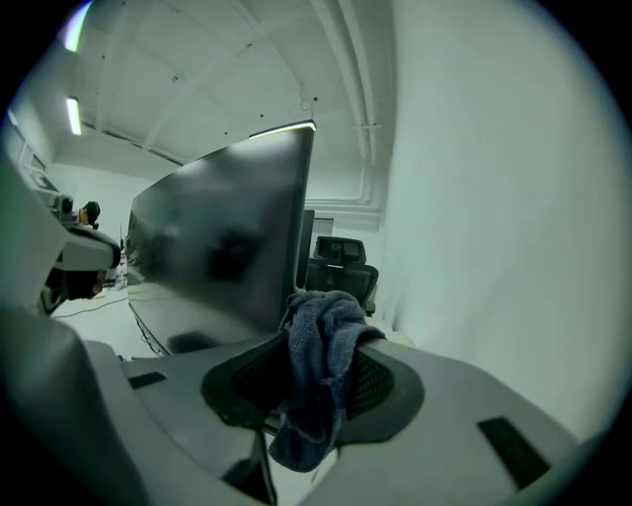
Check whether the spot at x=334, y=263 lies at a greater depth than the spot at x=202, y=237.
Yes.
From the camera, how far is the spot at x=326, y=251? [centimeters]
90.4 centimeters.
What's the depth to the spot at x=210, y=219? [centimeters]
13.4 centimeters.
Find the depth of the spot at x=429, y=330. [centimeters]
34.2 centimeters.
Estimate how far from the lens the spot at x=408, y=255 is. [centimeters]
78.5 centimeters.
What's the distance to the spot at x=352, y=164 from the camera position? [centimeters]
273.4 centimeters.
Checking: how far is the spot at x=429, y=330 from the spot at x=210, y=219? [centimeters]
53.7 centimeters.
